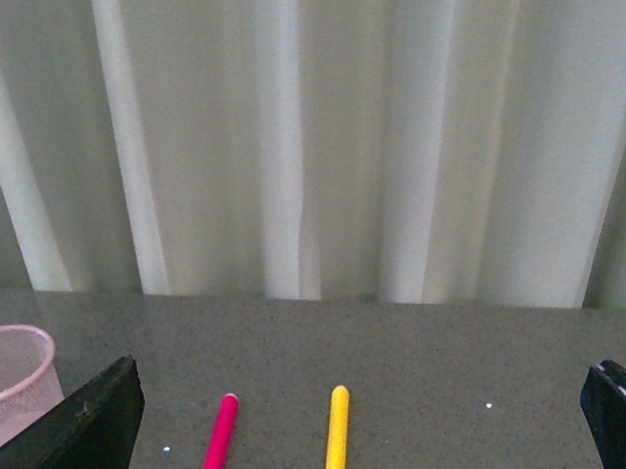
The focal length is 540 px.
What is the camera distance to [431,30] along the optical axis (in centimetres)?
51.2

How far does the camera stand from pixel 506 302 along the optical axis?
66.7 centimetres

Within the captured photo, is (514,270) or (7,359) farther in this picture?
(514,270)

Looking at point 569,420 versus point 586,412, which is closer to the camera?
point 586,412

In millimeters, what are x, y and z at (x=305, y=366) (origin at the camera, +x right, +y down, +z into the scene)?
(-8, 133, 537)

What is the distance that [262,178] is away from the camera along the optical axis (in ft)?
1.998

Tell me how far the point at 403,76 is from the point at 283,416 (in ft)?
1.148

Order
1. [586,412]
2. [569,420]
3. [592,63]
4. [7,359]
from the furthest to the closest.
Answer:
1. [592,63]
2. [569,420]
3. [7,359]
4. [586,412]

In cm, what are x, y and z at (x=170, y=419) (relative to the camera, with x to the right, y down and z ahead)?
(-12.7, 16.5, 47.3)

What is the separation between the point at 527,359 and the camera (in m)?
0.544

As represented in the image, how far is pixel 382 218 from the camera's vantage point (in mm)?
633

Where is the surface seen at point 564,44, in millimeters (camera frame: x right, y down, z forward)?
(238, -180, 517)

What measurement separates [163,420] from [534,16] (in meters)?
0.510

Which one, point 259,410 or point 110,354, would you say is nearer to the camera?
point 259,410

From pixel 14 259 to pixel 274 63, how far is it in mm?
434

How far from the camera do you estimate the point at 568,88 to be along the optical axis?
53.1cm

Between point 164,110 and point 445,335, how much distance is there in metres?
0.380

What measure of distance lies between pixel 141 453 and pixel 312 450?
142mm

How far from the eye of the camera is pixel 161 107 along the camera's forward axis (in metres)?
0.556

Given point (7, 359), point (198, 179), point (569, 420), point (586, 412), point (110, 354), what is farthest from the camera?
point (198, 179)

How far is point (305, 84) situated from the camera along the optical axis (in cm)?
53.4

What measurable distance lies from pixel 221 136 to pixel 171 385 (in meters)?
0.276

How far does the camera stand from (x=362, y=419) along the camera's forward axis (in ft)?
1.545
